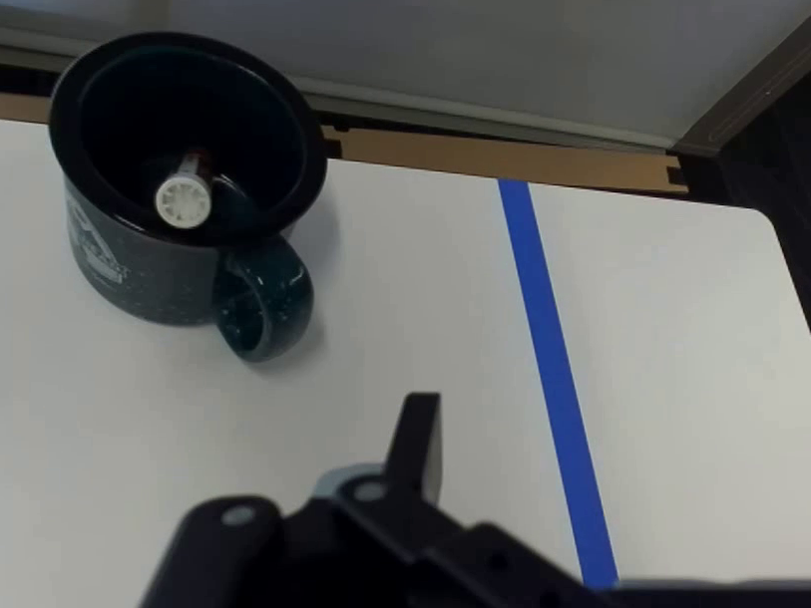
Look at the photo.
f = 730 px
Which is farther away in this picture, the marker or the worktop?
Answer:
The worktop
Between the cup at (151, 271) and the worktop at (413, 303), how far is it? Measure in mm.
Answer:
Roughly 151 millimetres
The cup: how long? Measure in mm.
Answer:
Roughly 130 millimetres
